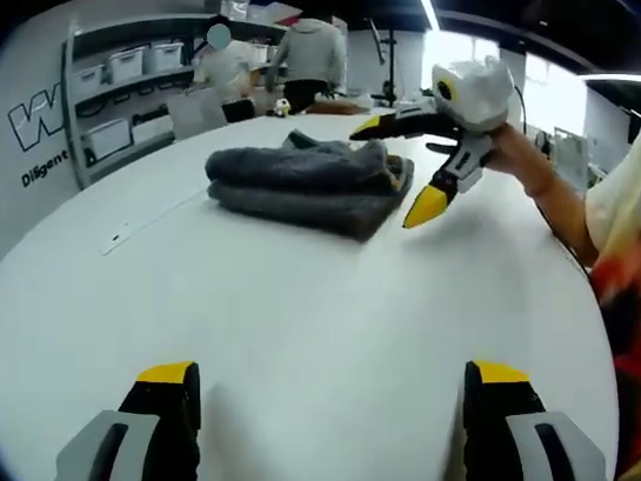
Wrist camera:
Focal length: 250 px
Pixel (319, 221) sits 10 in from the camera.
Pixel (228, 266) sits 8 in from the camera.
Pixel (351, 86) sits 191 in from the camera.
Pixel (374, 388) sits 5 in from the camera.
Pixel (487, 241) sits 9 in from the camera.
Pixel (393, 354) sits 6 in from the camera.
